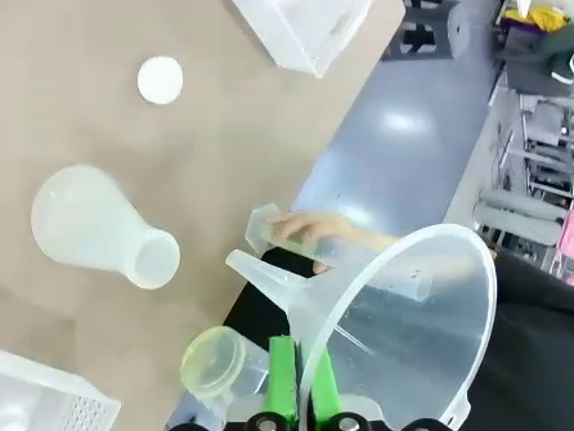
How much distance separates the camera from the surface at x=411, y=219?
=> 2.92 metres.
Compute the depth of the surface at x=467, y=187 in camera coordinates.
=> About 3.65 metres from the camera.
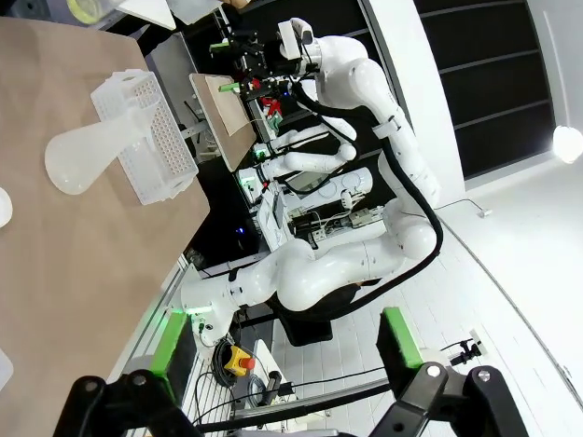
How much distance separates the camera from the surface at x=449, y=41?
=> 4.04 metres.
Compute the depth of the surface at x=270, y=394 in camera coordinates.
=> About 1.06 metres from the camera.
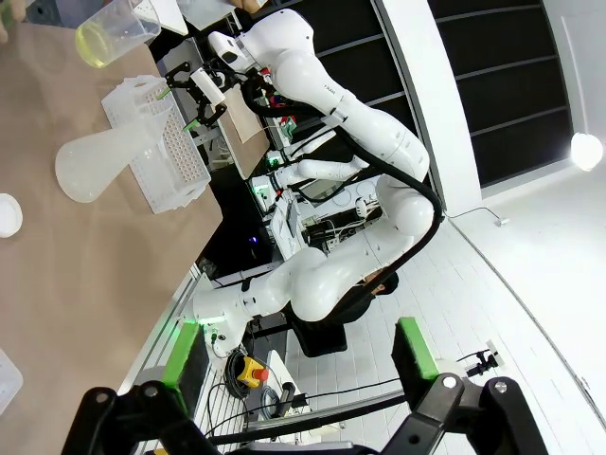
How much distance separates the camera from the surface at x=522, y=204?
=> 4.18 metres.
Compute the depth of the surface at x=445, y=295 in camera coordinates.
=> About 3.37 metres from the camera.
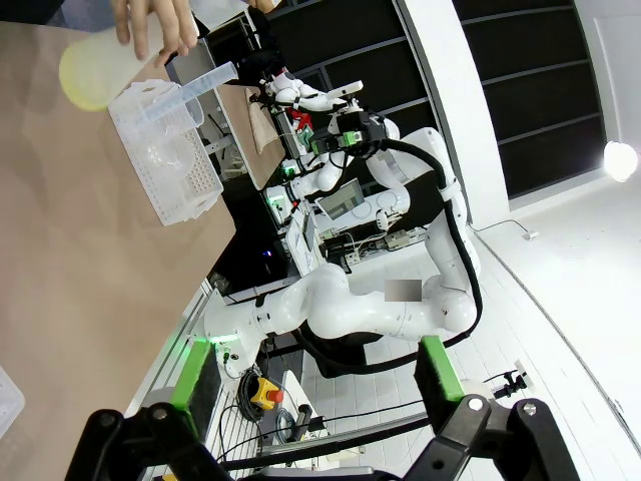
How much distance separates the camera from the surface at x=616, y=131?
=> 3.96 metres.
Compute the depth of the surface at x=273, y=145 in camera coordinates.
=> About 2.53 metres from the camera.
